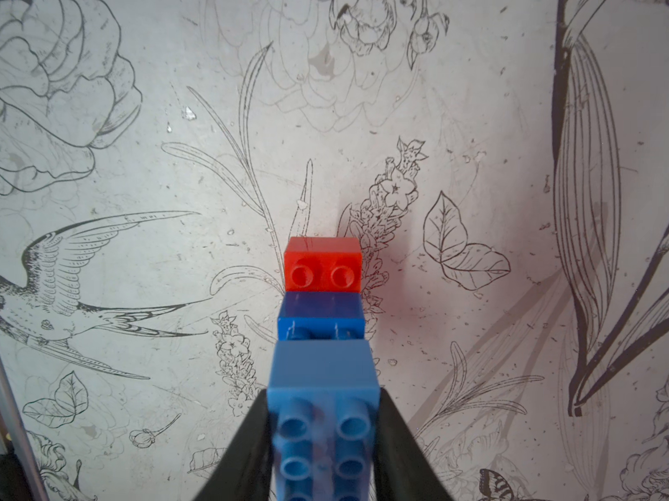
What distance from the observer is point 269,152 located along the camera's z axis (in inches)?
6.06

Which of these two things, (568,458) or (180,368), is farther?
(568,458)

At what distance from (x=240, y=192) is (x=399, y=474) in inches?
5.58

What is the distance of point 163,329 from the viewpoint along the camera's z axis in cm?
19.1

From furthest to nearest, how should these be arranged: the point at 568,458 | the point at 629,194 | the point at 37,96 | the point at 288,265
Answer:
the point at 568,458
the point at 629,194
the point at 37,96
the point at 288,265

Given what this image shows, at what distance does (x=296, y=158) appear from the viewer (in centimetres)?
15.5

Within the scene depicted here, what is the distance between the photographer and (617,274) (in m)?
0.181

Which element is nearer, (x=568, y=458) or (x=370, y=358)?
(x=370, y=358)

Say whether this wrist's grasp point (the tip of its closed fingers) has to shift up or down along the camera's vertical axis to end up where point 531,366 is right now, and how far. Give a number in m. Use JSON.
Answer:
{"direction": "down", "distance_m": 0.026}

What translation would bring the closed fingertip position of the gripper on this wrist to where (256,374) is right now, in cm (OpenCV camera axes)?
(-5.3, 3.5, 10.8)

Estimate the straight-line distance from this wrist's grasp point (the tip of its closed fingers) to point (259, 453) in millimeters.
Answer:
29

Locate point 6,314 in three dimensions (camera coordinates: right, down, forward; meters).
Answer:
(-0.228, 0.041, 0.186)

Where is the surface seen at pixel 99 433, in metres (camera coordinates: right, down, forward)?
(-0.190, 0.138, 0.222)

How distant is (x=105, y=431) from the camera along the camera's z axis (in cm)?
22.1

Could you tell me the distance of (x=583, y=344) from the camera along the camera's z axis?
0.650 feet

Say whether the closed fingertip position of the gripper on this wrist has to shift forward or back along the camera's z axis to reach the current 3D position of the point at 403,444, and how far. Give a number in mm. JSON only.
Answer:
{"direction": "back", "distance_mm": 24}

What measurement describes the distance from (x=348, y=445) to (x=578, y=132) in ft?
0.593

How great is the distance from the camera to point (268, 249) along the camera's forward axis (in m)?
0.173

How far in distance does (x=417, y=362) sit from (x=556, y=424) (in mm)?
121

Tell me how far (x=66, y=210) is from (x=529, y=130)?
26.7 cm

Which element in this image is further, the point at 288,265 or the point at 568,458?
the point at 568,458

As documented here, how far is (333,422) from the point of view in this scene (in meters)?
0.083

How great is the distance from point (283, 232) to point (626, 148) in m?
0.191

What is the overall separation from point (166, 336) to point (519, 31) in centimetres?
26.3

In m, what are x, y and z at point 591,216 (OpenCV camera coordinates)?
(0.147, -0.018, 0.169)

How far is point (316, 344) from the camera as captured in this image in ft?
0.311

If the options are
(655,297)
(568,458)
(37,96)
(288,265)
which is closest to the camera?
(288,265)
